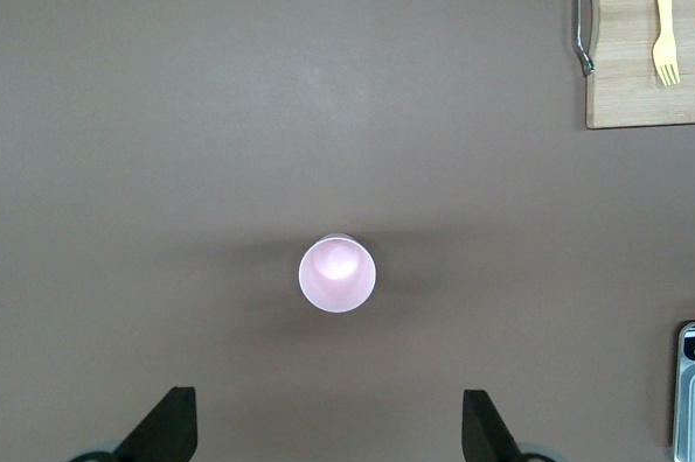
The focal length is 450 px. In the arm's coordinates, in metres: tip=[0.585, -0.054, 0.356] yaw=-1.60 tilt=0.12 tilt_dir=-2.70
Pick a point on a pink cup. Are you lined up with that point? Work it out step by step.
Pink cup: at (336, 267)
Where the gripper would land: (333, 221)
Offset right in the image ≈ 0.003 m
Offset up in the image ≈ -0.053 m
Image right, in the arm's axes = (cos(yaw), sin(yaw)) = (cos(-1.60), sin(-1.60)) = (-0.029, -1.000)
Image up, in the arm's axes = (-sin(yaw), cos(yaw)) = (1.000, -0.029)
Move = offset right * image right + offset up * image up = 0.003 * (-0.029, -1.000) + (-0.053) * (1.000, -0.029) = (-0.053, -0.001) m
Goal = tip + move = (0.585, -0.054) + (-0.053, -0.001) = (0.532, -0.055) m
Length of the move = sqrt((-0.053)^2 + (-0.001)^2) = 0.053 m
Lined up (within 0.02 m)? 0.053 >= 0.02, so no
